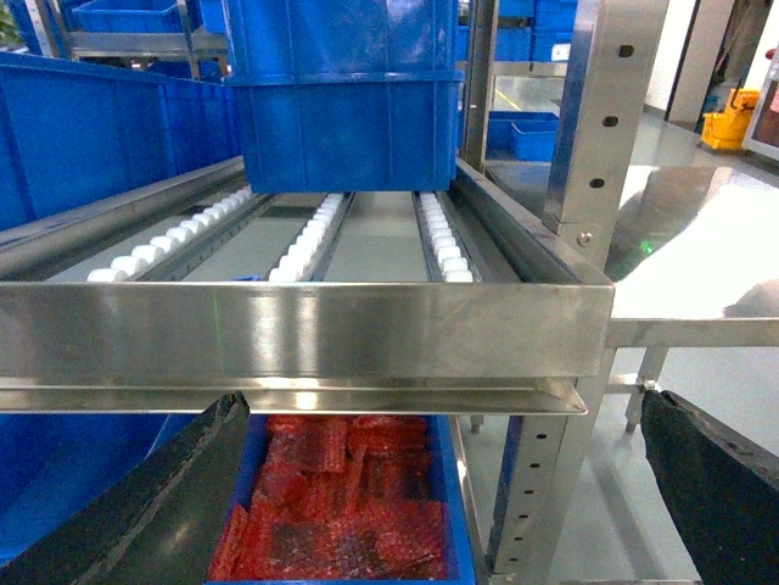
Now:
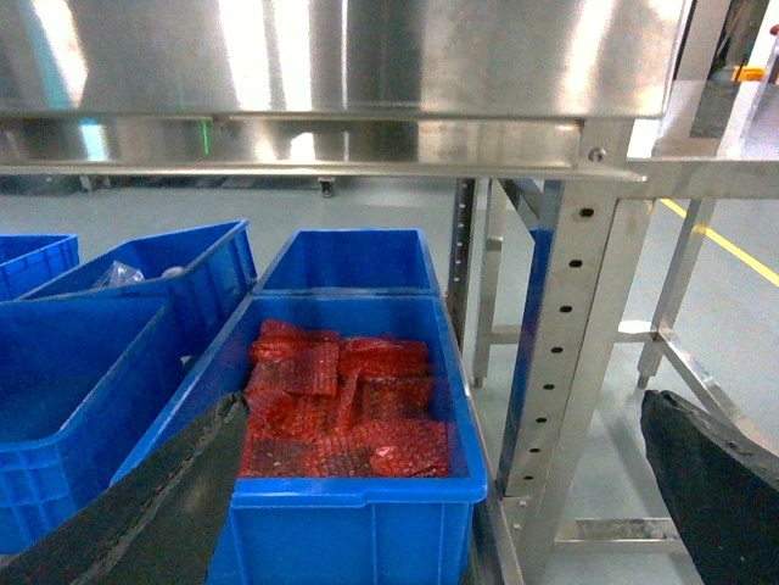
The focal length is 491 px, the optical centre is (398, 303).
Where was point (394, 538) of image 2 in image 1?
out of view
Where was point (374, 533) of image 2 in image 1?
out of view
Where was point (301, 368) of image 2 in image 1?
[313, 444]
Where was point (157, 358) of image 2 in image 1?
hidden
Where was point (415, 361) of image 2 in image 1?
[415, 435]
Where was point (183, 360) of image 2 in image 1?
hidden
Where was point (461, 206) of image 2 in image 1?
hidden
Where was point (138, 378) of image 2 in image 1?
hidden
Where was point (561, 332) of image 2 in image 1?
[538, 453]
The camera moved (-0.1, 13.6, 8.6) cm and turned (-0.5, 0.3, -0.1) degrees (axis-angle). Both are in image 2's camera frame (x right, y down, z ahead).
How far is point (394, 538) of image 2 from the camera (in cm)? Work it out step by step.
Same point in image 1: out of view, so can't triangulate
Depth by eye ≈ 46.6 cm
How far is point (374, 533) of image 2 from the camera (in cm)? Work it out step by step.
Same point in image 1: out of view, so can't triangulate
Depth by eye ≈ 45.9 cm
